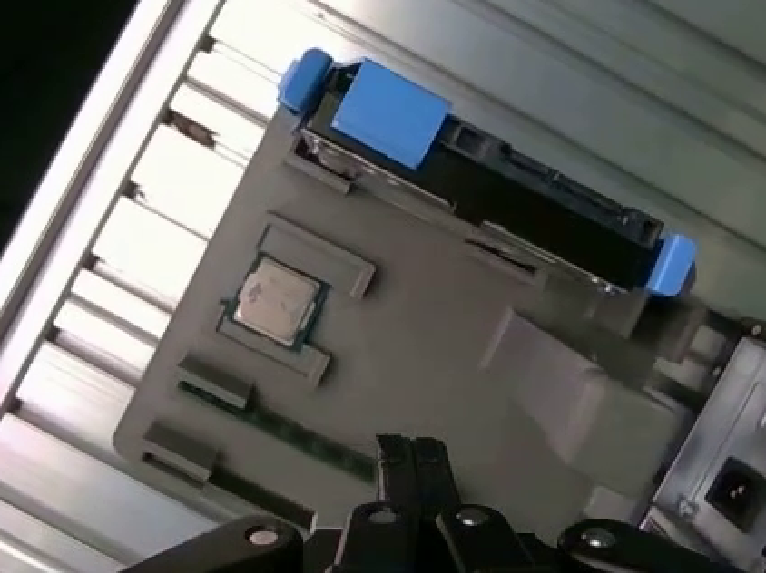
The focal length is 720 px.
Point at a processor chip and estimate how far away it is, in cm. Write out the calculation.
Location: (278, 298)
Endpoints: (244, 285), (311, 318)
Span in the image = sqrt((311 - 244)^2 + (318 - 285)^2) = 75 px
True span: about 3.4 cm
Distance = focal length * true span / span in the image = 720 * 3.4 / 75 = 32.6 cm
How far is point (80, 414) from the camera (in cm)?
34.7
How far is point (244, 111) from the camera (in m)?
0.349
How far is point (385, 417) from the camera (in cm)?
34.2
